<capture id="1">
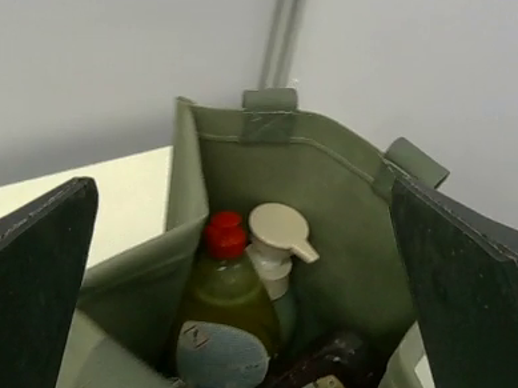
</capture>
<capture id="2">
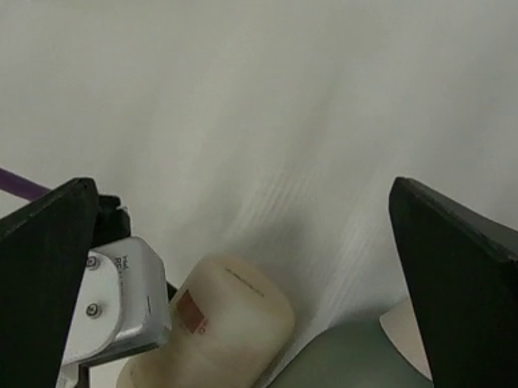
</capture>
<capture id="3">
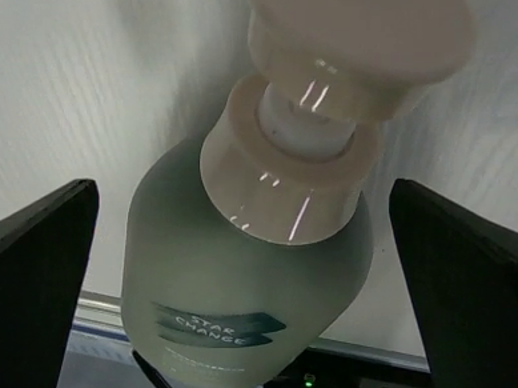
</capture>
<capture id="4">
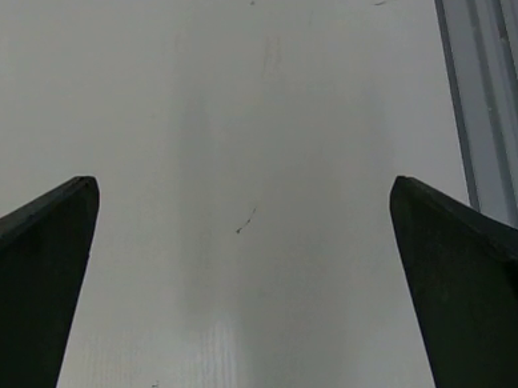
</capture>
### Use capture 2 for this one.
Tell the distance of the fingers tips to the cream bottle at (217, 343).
Close to 20.8 cm.

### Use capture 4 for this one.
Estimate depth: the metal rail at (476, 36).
Somewhere near 45.9 cm.

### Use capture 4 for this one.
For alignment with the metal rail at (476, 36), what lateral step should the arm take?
Around 20.5 cm right.

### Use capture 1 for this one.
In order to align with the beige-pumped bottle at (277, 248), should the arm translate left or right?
I'd say right.

